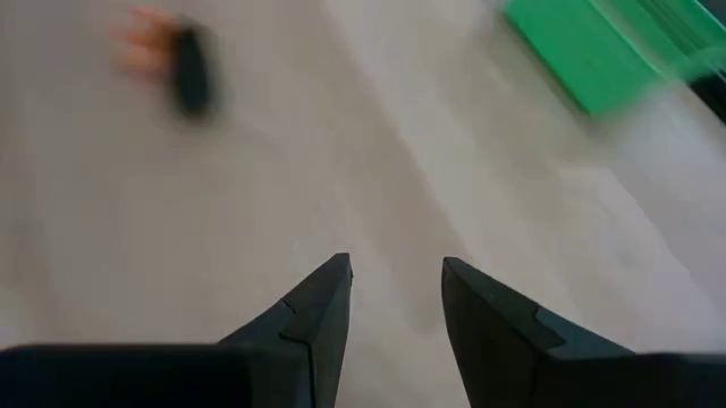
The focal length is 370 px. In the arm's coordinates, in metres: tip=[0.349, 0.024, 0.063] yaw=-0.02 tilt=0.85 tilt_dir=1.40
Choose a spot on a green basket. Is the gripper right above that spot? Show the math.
Green basket: pixel (614, 44)
Going straight down, the gripper lands at: (361, 316)
Gap right in the picture ≈ 0.160 m
Gap up in the picture ≈ 0.170 m
Picture right, in the arm's axes = (cos(yaw), sin(yaw)) = (cos(-0.02), sin(-0.02)) = (1.000, -0.020)
Picture up, in the arm's axes = (-sin(yaw), cos(yaw)) = (0.020, 1.000)
Move = gap right × picture right + gap up × picture up = 0.160 × (1.000, -0.020) + 0.170 × (0.020, 1.000) = (0.163, 0.167) m
New position = tip + move = (0.349, 0.024) + (0.163, 0.167) = (0.512, 0.191) m
Distance to move = √(0.163² + 0.167²) = 0.233 m
Lined up (within 0.02 m)? 0.233 ≥ 0.02, so no
